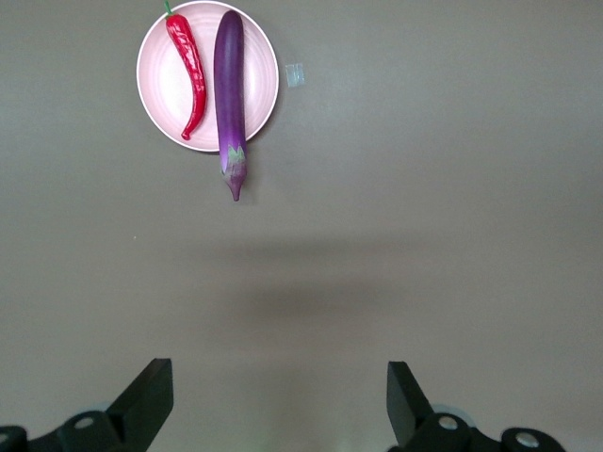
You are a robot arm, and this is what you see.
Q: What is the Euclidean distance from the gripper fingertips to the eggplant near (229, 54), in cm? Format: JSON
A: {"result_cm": 43.8}
